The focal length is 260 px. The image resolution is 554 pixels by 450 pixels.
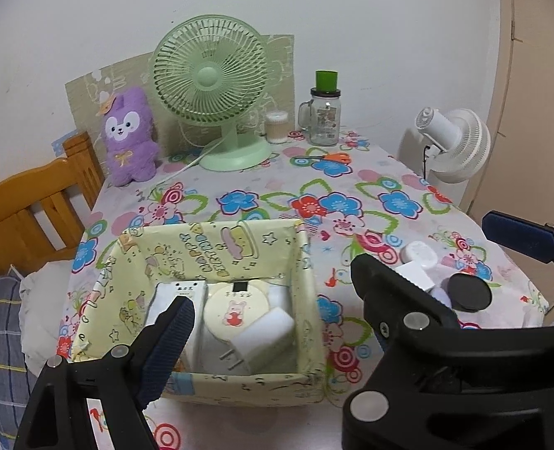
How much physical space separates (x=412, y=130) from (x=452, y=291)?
31.54 inches

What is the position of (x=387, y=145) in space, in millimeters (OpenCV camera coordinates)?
(410, -296, 851)

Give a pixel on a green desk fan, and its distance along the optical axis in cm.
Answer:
[213, 86], 37.2 cm

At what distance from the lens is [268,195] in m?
0.452

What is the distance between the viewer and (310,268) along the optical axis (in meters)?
0.200

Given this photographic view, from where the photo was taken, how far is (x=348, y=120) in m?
0.742

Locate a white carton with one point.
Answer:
[178,293]

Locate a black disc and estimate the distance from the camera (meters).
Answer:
(469, 292), 0.245 meters

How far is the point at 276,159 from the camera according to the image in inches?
22.04

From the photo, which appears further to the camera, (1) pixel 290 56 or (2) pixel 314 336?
(1) pixel 290 56

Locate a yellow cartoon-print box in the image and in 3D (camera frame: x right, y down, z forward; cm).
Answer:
(221, 248), at (-5.7, 2.4, 25.8)

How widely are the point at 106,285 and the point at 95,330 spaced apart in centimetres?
4.6

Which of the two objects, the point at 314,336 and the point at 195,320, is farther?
the point at 195,320

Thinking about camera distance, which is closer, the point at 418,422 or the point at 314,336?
the point at 418,422

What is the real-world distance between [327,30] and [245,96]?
380 mm

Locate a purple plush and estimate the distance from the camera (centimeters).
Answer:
[130, 136], 47.1 centimeters

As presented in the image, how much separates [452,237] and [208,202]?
424 mm

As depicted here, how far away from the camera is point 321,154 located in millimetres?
571

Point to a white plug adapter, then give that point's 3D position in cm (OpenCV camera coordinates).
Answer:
(263, 341), at (-1.2, 9.8, 19.8)

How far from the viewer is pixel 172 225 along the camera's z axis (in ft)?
0.807

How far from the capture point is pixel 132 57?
1.423 ft

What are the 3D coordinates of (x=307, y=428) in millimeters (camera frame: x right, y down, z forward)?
(27, 184, 176)

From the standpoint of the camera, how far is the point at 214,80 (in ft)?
1.197
